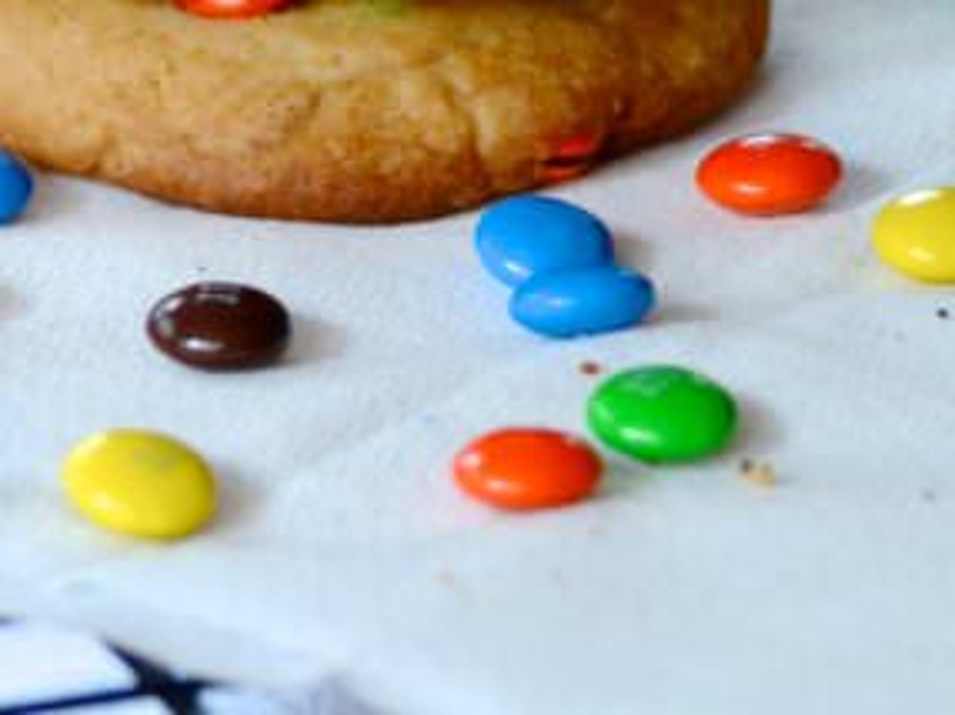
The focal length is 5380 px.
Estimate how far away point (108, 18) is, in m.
0.497
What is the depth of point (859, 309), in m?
0.474
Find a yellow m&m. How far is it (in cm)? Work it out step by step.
Pixel: (138, 482)
Endpoints: (65, 462), (212, 502)
Span in pixels = √((212 - 65)² + (502 - 462)²) = 152 px
Physical span ≈ 1.2 cm
Depth = focal length · physical span / span in pixels = 5380 · 1.2 / 152 = 42.5 cm
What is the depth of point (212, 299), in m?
0.467
